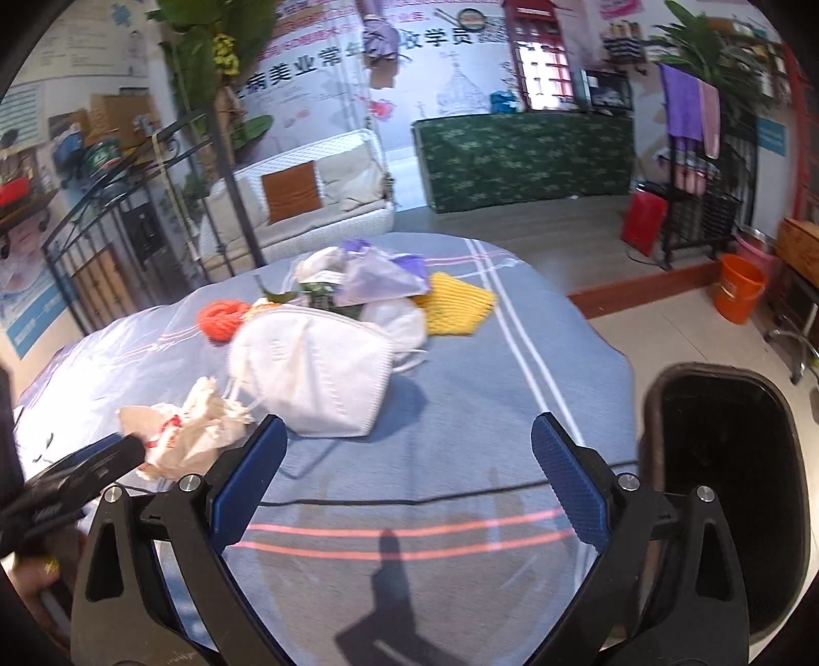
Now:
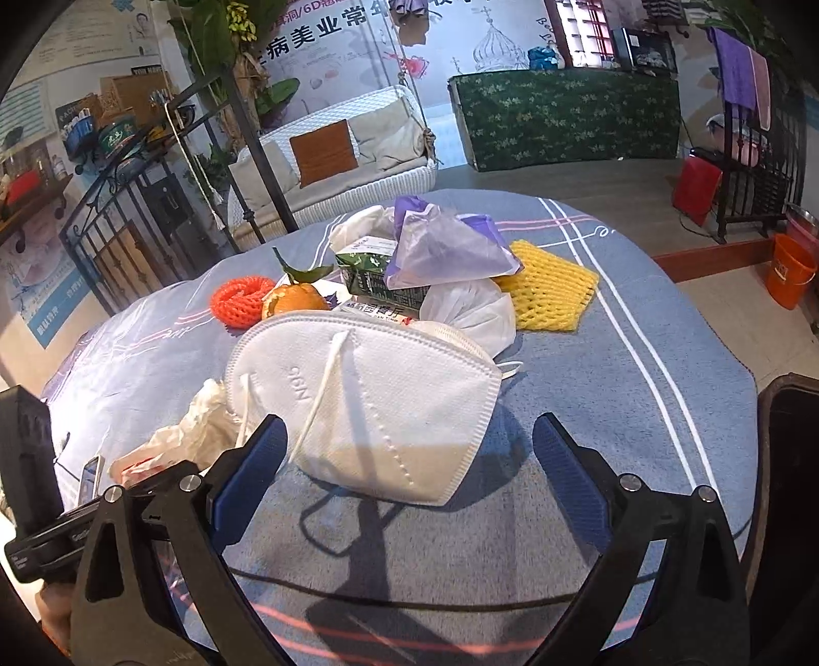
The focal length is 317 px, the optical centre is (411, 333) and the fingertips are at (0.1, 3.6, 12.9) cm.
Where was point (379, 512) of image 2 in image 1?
[324, 445]
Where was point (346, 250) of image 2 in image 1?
[308, 280]
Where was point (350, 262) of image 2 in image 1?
[311, 289]
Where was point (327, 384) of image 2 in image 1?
[295, 350]
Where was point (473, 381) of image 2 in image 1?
[381, 347]
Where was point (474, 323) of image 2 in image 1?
[395, 328]
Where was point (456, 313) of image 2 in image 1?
[384, 322]
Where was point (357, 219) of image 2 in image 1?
[317, 257]
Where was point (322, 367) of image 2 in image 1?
[292, 339]
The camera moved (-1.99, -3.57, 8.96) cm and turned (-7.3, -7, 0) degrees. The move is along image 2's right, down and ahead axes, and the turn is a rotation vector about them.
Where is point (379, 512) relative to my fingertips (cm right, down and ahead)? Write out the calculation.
Same point in image 1: (324, 445)
Lens distortion: too large to triangulate
Depth by eye ~ 14.3 cm
Right of the camera ~ -1.6 cm
Down from the camera ~ 9.1 cm
Offset = (right, down, depth) - fingertips = (-1.6, 9.1, 14.3) - (0.1, 3.6, 12.9) = (-1.7, 5.5, 1.4) cm
Would closing now pinch that exact spot? no
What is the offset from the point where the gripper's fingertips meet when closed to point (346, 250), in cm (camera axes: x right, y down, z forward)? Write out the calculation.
Same point in image 1: (308, 280)
Lens distortion: too large to triangulate
Depth by eye ~ 27.2 cm
Right of the camera ~ -5.7 cm
Down from the camera ~ -7.4 cm
Offset = (right, down, depth) - fingertips = (-5.7, -7.4, 27.2) - (0.1, 3.6, 12.9) = (-5.8, -11.0, 14.3) cm
Would closing now pinch that exact spot? no
